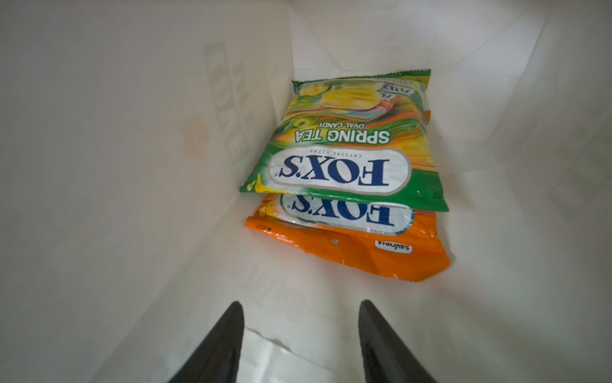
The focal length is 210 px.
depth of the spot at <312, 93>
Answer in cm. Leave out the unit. 21.1
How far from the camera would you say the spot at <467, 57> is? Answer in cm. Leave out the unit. 19.0
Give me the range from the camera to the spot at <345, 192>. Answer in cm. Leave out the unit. 14.5
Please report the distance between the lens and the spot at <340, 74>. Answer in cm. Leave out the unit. 22.5
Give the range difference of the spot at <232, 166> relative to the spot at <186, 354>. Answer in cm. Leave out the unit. 5.2
